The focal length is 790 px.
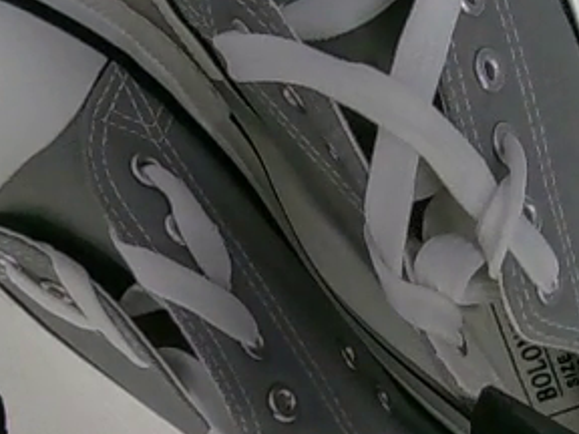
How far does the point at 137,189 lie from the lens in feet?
0.616

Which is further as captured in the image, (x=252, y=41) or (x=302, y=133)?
(x=302, y=133)

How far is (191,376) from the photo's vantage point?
195 millimetres

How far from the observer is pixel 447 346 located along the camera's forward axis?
0.162 m

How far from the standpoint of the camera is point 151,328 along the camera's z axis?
0.202 meters

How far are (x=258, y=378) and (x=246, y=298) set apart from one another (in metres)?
0.020

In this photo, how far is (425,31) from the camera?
0.529 ft

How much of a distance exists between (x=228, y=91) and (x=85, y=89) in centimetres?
4.0

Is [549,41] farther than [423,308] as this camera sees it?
Yes

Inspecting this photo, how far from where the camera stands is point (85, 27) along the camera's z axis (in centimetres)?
19.4

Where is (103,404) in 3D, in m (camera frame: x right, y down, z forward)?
(-0.066, 0.067, 0.273)

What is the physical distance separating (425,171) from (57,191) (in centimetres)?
9.1

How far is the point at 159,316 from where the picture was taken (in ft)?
0.657

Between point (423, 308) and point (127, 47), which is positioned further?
point (127, 47)

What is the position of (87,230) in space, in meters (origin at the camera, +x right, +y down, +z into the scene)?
(-0.051, 0.003, 0.198)

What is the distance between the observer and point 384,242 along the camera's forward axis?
16.2 cm

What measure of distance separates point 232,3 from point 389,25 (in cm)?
3.5

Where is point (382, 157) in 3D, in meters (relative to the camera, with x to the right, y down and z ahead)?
(0.018, -0.011, 0.159)

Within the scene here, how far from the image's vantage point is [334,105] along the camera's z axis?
162 mm

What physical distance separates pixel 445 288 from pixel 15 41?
116mm

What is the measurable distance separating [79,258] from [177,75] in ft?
0.176
